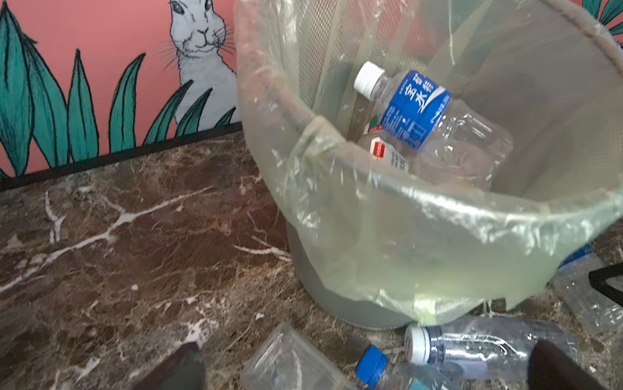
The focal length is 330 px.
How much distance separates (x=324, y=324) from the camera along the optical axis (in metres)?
0.38

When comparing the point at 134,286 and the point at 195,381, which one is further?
the point at 134,286

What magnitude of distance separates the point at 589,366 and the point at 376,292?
378 mm

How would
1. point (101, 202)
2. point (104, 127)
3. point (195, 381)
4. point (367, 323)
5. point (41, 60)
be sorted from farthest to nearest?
point (104, 127), point (101, 202), point (41, 60), point (367, 323), point (195, 381)

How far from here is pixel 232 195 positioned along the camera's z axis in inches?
18.24

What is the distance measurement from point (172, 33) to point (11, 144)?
22.8 centimetres

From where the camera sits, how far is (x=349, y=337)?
0.38 m

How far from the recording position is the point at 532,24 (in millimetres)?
251

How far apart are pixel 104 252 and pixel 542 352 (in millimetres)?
443

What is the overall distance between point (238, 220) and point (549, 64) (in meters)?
0.38

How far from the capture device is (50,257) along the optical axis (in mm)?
414

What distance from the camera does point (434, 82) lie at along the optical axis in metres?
0.34

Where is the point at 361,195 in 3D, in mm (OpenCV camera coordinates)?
(21, 0, 131)

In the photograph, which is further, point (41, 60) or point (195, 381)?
point (41, 60)

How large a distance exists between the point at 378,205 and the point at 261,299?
29.6 centimetres

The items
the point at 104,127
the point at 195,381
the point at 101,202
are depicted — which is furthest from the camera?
the point at 104,127

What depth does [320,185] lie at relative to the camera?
142 mm

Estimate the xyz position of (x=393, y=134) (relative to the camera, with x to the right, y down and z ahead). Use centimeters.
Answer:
(8.6, -6.0, 33.4)

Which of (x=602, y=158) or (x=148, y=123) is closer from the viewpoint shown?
(x=602, y=158)

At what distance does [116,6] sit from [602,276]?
1.875ft

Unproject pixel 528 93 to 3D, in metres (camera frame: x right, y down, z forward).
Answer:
(0.197, -0.086, 0.269)

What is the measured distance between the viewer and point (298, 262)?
0.38 meters

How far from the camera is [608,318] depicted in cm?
38.4
